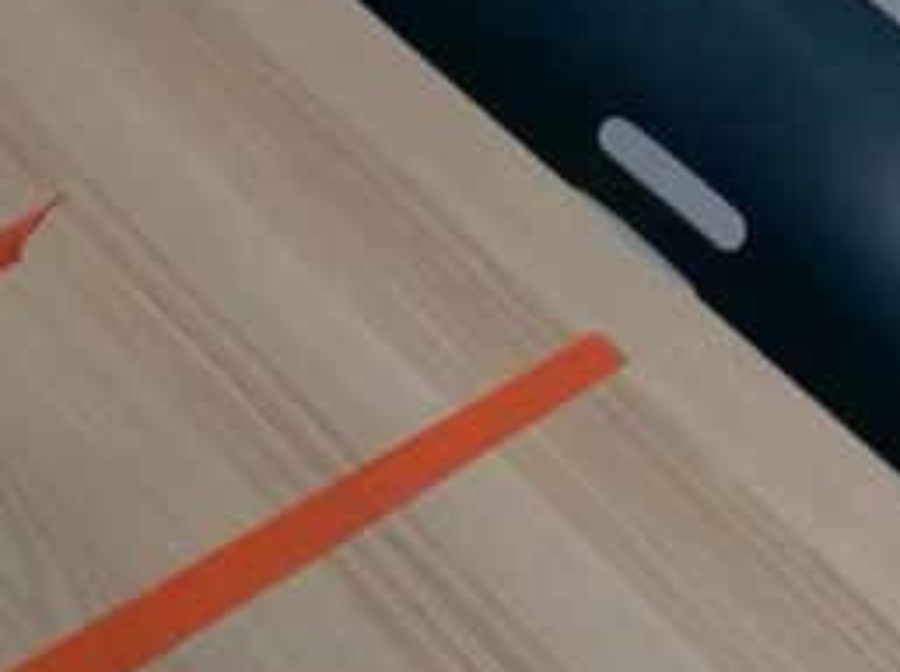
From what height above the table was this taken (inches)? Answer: 14.3 in
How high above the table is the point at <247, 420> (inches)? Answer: 0.0 in
